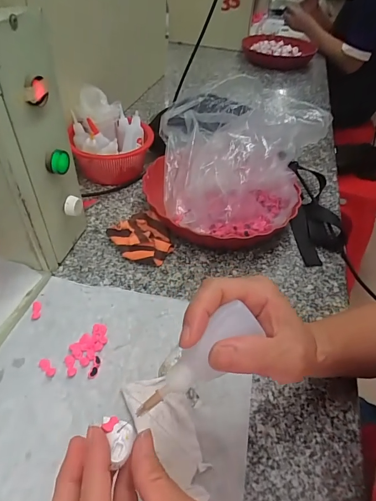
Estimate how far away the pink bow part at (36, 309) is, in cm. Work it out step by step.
Edge pixels: (37, 301), (35, 320)
Physical span ≈ 2.4 cm
Span in the image = √((37 - 35)² + (320 - 301)²) = 19 px
Focal length ≈ 340 px
Distance from the camera = focal length · physical span / span in the image = 340 · 2.4 / 19 = 42.9 cm
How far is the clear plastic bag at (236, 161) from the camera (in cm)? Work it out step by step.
Edge pixels: (257, 78), (195, 243)
Physical span ≈ 29.6 cm
Span in the image = √((257 - 195)² + (243 - 78)²) = 176 px
Distance from the camera = focal length · physical span / span in the image = 340 · 29.6 / 176 = 57.2 cm
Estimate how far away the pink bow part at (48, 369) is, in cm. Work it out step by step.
Edge pixels: (41, 359), (53, 376)
Physical span ≈ 2.3 cm
Span in the image = √((53 - 41)² + (376 - 359)²) = 21 px
Distance from the camera = focal length · physical span / span in the image = 340 · 2.3 / 21 = 37.2 cm
